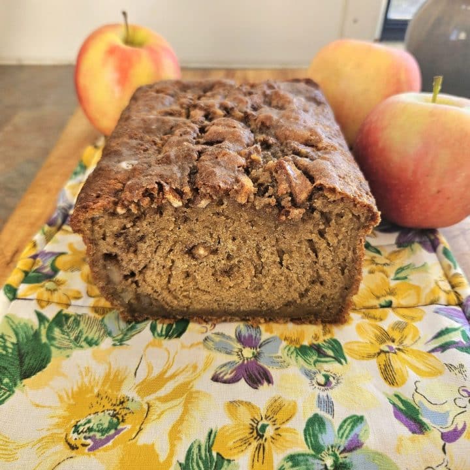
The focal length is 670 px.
**Compared to the spot at (439,203), how much farther from the lens is the red apple at pixel (119,70)? No need to be exact. Spell it out.**
six centimetres

**which is nearer, the loaf of bread at pixel (227,205) or the spot at (240,1)**
the loaf of bread at pixel (227,205)

**How far off is the loaf of bread at pixel (227,205) from the red apple at pixel (119,70)? No need to be exact. Spell it out.**
sixteen centimetres

**Could you estimate how far the spot at (312,212) is from the camera? No need to be exact. Spell it out.**
twenty-eight centimetres

**How far apart are the spot at (439,203) and the spot at (240,1) in real space, point to point? No need to be exact. Spell it out.**
twenty-six centimetres

